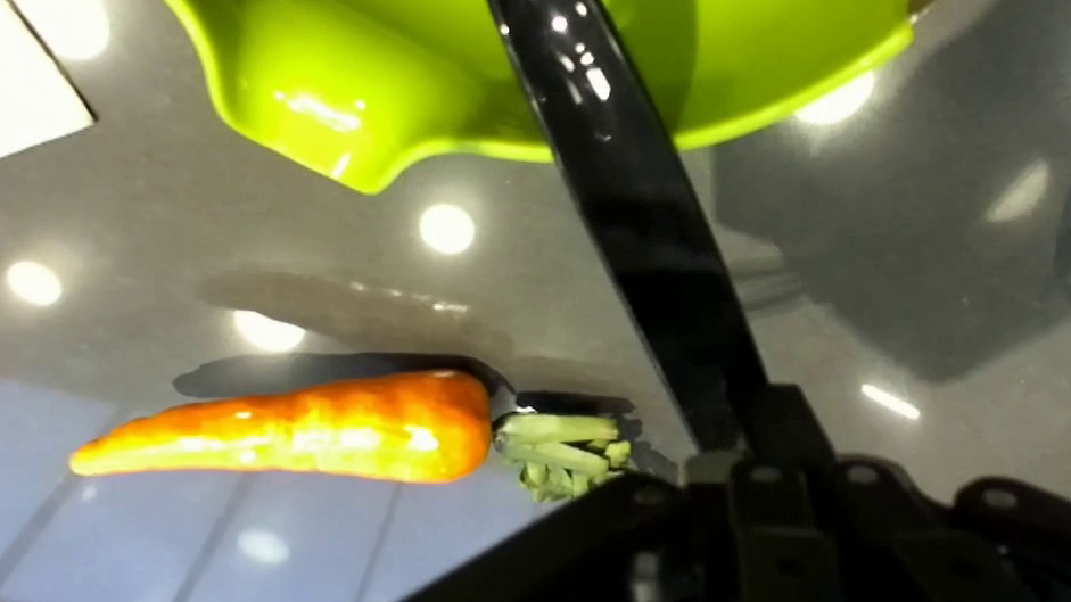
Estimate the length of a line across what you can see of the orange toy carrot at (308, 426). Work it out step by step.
True size: about 12.4 cm
Opposite edges: (117, 426), (489, 426)
Apparent size = 489 - 117 = 372 px
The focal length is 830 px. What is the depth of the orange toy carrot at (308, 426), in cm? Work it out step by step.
Distance = focal length * true size / apparent size = 830 * 12.4 / 372 = 27.7 cm
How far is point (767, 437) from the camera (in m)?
0.143
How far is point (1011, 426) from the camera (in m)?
0.314
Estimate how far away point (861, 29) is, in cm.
14.4
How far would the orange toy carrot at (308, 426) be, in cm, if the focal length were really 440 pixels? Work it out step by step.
Distance = focal length * true size / apparent size = 440 * 12.4 / 372 = 14.7 cm
